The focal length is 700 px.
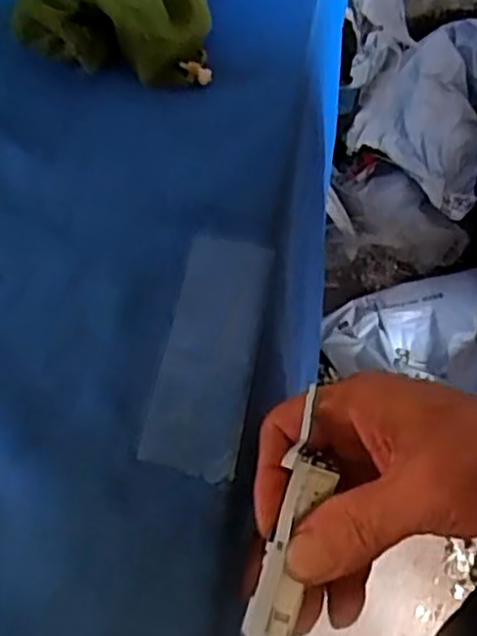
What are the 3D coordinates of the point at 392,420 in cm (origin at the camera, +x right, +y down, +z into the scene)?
(6.3, 4.1, 28.5)

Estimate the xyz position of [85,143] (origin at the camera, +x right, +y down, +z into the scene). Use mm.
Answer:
(-80, -92, 372)

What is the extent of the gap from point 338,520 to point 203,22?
0.292m

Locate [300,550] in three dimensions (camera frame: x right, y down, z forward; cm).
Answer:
(2.4, 8.8, 27.5)

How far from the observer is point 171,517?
299 millimetres

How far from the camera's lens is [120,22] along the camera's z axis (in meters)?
0.382

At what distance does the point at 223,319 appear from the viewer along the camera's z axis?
331mm

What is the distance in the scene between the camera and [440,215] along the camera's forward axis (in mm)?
978

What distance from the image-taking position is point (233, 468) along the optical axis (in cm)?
30.6

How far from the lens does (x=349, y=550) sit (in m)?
0.271

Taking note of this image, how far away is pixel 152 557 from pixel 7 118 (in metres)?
0.240

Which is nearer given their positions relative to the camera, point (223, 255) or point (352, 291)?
point (223, 255)

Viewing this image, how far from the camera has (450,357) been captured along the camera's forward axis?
0.979m

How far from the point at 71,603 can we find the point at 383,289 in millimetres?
802

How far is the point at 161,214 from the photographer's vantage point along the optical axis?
0.351m

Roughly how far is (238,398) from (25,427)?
90 millimetres

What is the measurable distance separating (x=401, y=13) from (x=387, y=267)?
0.354 m

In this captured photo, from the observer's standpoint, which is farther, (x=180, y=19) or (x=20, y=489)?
(x=180, y=19)

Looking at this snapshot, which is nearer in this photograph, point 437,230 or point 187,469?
point 187,469

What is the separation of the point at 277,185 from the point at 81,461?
0.175 meters

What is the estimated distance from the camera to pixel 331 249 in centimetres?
100.6

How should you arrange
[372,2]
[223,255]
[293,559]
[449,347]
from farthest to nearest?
1. [449,347]
2. [372,2]
3. [223,255]
4. [293,559]

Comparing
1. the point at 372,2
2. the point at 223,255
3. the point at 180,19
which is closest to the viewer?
the point at 223,255
